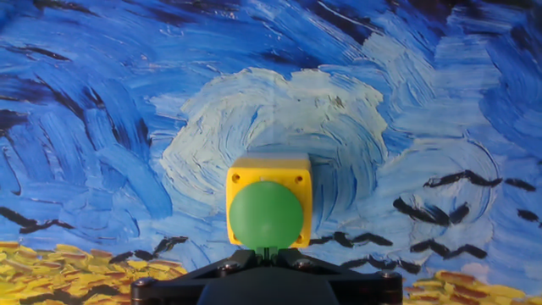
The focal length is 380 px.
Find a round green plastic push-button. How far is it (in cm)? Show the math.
Position in the image: (266, 211)
Edge pixels: (229, 216), (302, 214)
Size in pixels = √((302 - 229)² + (216 - 214)²) = 73 px
Real size ≈ 5.8 cm
Depth = focal length × real size / size in pixels = 380 × 5.8 / 73 = 30.2 cm
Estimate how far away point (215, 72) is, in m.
0.372
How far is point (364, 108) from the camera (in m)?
0.365
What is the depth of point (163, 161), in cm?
39.4
